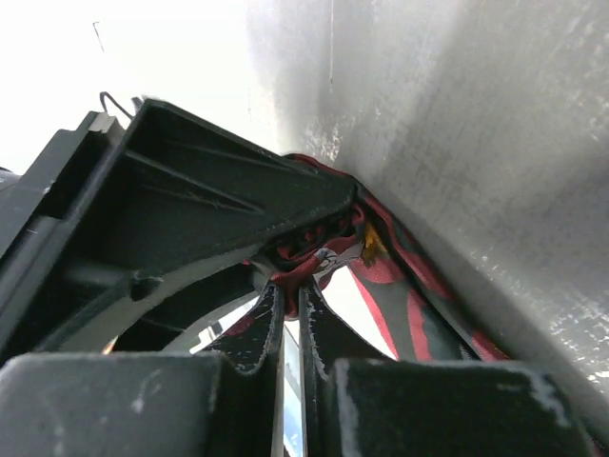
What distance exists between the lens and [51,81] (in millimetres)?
681

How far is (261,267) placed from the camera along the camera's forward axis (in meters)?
0.139

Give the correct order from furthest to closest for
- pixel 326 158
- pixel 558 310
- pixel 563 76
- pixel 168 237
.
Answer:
pixel 326 158 → pixel 168 237 → pixel 558 310 → pixel 563 76

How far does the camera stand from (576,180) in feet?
0.248

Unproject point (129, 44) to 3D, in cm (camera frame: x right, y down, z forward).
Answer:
(-20.5, -22.0, 43.2)

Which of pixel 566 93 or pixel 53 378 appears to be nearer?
pixel 53 378

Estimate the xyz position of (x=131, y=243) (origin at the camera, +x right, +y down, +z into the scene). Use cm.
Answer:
(-5.4, 0.4, 11.6)

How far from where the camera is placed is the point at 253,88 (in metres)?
0.190

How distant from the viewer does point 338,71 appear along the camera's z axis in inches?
5.00

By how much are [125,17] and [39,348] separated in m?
0.419

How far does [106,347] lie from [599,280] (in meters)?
0.128

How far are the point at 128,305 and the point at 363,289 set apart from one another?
0.095 metres

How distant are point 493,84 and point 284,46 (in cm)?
9.2

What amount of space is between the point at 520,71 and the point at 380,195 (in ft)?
0.215

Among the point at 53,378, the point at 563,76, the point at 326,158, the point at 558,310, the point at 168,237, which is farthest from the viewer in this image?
the point at 326,158

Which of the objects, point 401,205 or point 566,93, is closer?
point 566,93

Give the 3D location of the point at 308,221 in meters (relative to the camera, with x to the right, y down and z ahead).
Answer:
(0.002, -0.004, 0.130)

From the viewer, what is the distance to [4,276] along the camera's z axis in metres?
0.093

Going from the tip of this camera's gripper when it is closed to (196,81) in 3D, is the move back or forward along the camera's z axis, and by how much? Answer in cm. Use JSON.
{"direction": "forward", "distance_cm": 11.9}

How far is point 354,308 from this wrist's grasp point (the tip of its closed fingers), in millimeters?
60

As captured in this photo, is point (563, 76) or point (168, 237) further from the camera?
point (168, 237)

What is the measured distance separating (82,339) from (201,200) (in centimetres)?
5.5

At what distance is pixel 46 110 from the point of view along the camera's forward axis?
0.714 m

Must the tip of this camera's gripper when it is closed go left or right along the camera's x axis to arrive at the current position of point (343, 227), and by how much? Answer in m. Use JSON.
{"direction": "right", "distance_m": 0.018}

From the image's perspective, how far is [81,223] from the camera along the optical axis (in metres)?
0.105

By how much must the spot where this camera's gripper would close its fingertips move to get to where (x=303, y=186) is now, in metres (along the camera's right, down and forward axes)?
(0.003, -0.037, -0.012)

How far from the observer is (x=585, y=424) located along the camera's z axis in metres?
0.098
